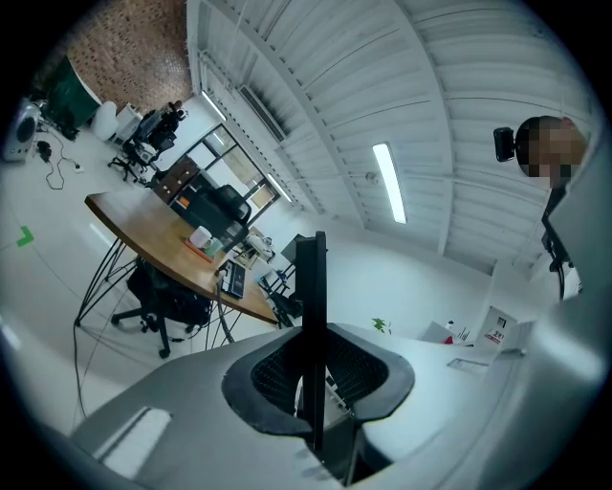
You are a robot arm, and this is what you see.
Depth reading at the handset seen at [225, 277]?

Roughly 0.59m.

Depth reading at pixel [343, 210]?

Roughly 3.37m.

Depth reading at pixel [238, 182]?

Roughly 3.74m.

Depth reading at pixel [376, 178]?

Roughly 1.60m.

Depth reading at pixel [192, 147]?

Roughly 2.88m.

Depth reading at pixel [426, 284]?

Roughly 1.68m.

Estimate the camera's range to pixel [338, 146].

It's 2.01m away.

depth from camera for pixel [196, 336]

The depth is 0.86m.

